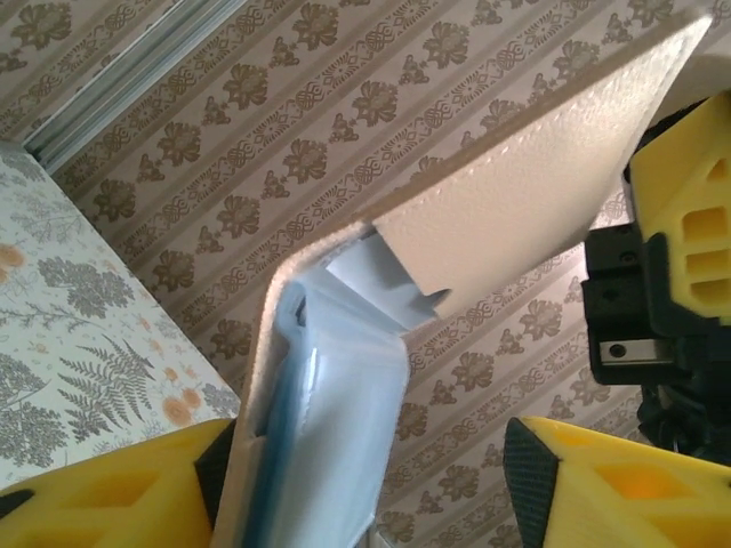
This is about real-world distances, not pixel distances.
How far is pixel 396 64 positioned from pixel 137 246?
48.9cm

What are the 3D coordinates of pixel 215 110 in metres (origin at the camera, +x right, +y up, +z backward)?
(-0.233, 0.249, -0.670)

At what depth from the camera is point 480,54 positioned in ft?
2.166

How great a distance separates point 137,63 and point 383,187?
39.9 centimetres

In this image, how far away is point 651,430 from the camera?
11.24 inches

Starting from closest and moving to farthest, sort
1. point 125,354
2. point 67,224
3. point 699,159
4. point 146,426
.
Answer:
point 699,159, point 146,426, point 125,354, point 67,224

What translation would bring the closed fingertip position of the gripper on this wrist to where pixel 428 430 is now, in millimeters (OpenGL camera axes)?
(95, -221, -632)

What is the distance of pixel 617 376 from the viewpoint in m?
0.178

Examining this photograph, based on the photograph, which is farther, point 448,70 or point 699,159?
point 448,70

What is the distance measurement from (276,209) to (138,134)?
0.240 metres

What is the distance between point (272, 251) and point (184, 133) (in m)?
0.224

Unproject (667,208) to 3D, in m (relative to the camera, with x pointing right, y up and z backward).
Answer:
(0.086, 0.019, -0.128)

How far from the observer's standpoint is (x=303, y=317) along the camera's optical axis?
0.071m

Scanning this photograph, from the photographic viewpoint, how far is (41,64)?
54.8 centimetres

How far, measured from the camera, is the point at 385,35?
657mm

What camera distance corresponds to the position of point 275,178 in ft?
2.235

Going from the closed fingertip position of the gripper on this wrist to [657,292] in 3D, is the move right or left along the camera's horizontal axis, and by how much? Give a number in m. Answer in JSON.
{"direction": "right", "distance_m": 0.091}

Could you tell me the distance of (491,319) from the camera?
2.306 ft

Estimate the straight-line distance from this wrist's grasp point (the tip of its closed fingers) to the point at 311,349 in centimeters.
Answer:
3.4

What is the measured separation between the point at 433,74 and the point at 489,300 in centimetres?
35.5

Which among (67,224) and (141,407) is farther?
(67,224)

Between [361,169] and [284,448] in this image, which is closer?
[284,448]

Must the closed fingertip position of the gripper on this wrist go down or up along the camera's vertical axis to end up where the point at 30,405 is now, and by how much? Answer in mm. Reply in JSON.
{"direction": "down", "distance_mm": 74}

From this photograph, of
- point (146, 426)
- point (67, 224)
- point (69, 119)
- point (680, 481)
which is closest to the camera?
point (680, 481)

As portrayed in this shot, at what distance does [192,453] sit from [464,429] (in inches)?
28.05

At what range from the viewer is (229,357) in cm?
71.5

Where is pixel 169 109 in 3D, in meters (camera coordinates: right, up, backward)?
(-0.304, 0.252, -0.671)
